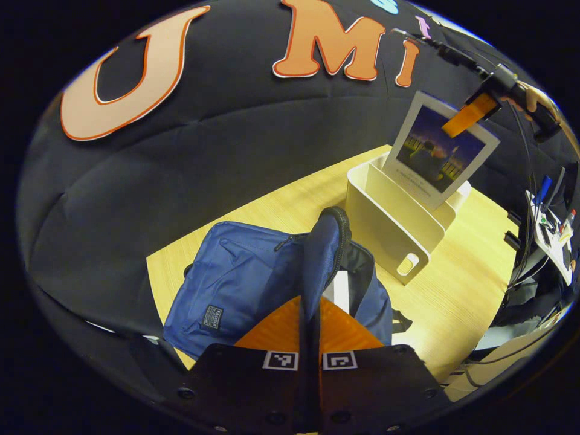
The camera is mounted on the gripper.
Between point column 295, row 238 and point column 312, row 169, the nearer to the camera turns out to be point column 295, row 238.
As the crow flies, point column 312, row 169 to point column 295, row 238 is 357 millimetres.
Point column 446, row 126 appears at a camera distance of 199 millimetres.
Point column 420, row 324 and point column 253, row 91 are 653 millimetres apart.
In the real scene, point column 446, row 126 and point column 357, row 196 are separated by 230 millimetres, point to point.
